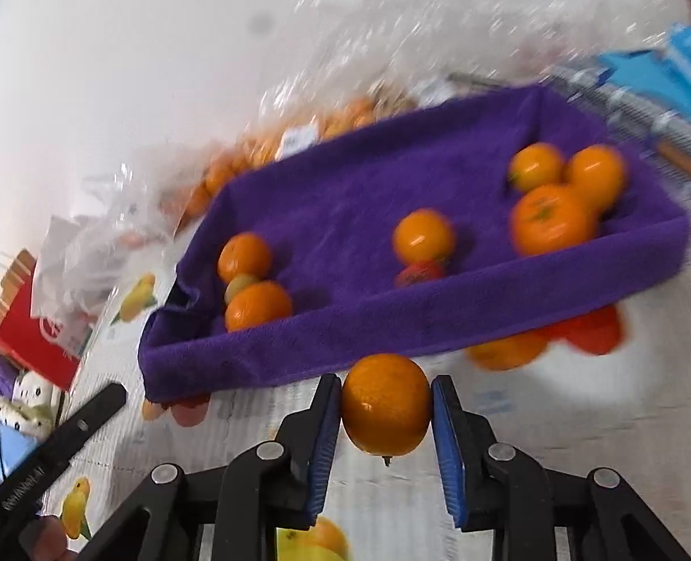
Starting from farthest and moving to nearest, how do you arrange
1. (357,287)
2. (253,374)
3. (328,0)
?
1. (328,0)
2. (357,287)
3. (253,374)

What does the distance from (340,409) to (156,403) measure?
195 mm

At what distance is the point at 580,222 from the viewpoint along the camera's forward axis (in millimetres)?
131

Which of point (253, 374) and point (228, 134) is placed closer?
point (253, 374)

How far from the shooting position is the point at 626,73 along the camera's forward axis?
0.617ft

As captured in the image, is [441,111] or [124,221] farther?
[124,221]

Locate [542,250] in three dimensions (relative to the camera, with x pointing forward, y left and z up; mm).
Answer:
(141, -88, 14)

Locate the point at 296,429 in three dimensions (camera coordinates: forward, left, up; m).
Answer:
(0.088, 0.014, -0.040)

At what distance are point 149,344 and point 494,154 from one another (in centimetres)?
28.1

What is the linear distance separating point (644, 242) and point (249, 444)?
0.730 feet

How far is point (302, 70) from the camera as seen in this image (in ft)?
1.275

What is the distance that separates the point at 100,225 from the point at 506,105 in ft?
1.460

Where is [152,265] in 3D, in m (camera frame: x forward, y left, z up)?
(0.393, 0.241, 0.021)

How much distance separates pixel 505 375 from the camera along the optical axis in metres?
0.142

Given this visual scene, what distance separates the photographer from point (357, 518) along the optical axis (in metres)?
0.126

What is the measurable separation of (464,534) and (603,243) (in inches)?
5.25

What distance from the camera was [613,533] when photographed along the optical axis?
1.52 inches

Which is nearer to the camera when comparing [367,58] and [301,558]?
[301,558]

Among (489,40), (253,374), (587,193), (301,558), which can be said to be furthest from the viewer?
(489,40)

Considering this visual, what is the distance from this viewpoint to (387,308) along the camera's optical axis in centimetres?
15.1

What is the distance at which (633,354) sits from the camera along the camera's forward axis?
0.379ft

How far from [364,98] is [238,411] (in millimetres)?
339

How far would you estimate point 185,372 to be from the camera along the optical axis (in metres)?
0.203
